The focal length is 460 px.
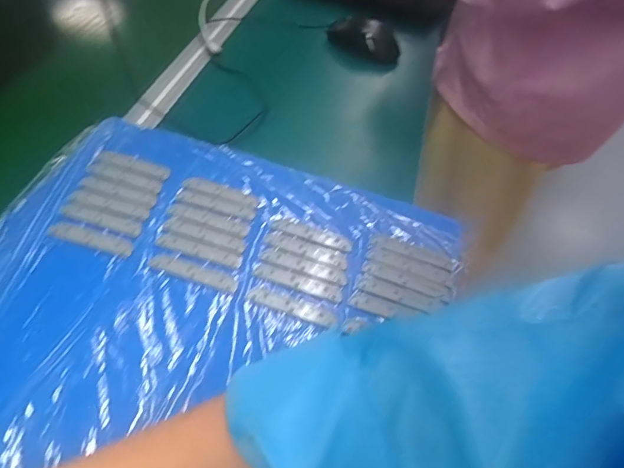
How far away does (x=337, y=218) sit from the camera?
446 mm

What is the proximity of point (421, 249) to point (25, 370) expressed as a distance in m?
0.337

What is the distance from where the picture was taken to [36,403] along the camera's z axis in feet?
1.045

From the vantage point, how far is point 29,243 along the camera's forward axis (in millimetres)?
398

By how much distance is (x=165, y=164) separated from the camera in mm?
477

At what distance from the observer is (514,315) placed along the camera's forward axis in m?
0.242

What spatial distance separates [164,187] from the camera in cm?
46.1

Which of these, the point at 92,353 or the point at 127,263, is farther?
the point at 127,263

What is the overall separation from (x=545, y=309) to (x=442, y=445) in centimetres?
8.7

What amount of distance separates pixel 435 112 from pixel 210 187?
47.7cm

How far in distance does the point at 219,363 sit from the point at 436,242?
0.232m

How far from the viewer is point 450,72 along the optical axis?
29.08 inches

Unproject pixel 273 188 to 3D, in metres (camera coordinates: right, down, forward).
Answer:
(-0.038, -0.046, 0.468)

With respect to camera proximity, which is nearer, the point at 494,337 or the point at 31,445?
the point at 494,337

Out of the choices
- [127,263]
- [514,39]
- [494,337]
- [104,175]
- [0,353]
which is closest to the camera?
[494,337]

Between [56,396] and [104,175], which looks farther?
[104,175]

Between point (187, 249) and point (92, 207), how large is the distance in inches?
4.04

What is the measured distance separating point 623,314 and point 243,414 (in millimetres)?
193

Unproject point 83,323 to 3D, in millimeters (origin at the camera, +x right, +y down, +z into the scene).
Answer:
(-177, 70, 359)

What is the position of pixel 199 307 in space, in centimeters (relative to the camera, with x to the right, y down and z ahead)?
(-9.2, 6.0, 37.7)

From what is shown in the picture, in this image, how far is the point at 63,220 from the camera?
1.360 ft

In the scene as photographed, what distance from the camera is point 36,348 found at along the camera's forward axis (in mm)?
346

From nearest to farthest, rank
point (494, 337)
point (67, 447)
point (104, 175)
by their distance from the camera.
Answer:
point (494, 337) → point (67, 447) → point (104, 175)
